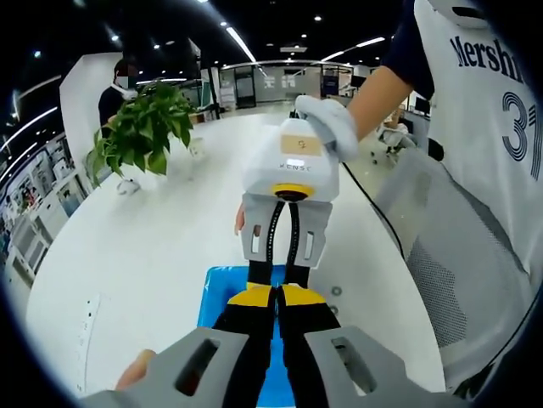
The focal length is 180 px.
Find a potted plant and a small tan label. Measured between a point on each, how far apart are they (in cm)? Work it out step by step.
Potted plant: at (142, 127), depth ≈ 32.0 cm
Small tan label: at (293, 144), depth ≈ 10.9 cm
Gap in the image plane ≈ 36.9 cm
Depth gap = 32.0 − 10.9 = 21.1 cm
Straight-line distance = √(gap in the image plane² + depth gap²) = √(36.9² + 21.1²) = 42.5 cm
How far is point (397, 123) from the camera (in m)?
1.692
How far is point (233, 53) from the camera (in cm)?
388.0
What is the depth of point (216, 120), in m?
1.478
